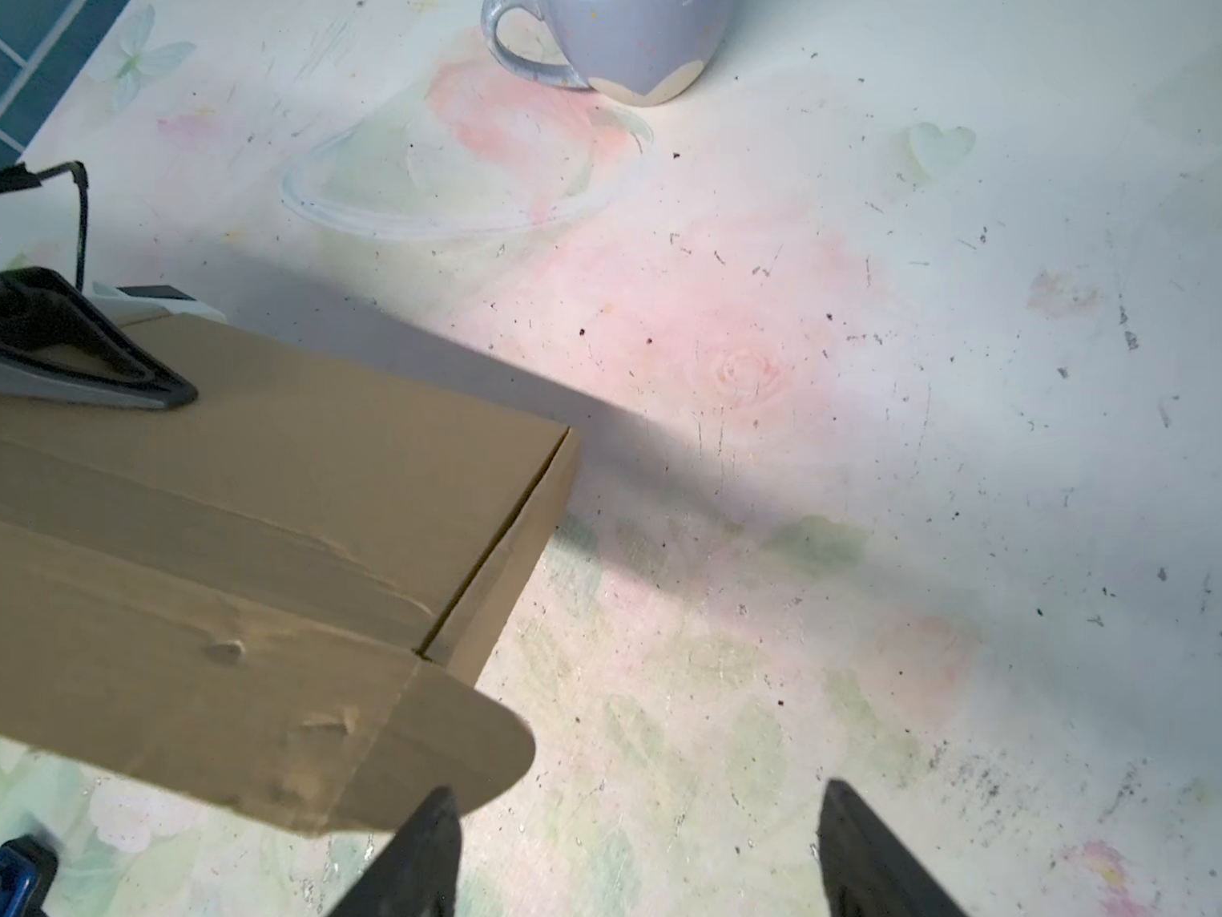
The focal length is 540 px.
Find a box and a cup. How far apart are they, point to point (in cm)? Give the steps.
Box: at (209, 595), depth ≈ 13.2 cm
Cup: at (636, 48), depth ≈ 29.0 cm
Gap across the image ≈ 27.1 cm
Depth gap = 29.0 - 13.2 = 15.8 cm
Straight-line distance = √(gap across the image² + depth gap²) = √(27.1² + 15.8²) = 31.4 cm
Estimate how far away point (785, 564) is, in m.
0.258
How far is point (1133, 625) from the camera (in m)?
0.225
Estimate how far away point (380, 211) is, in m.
0.373
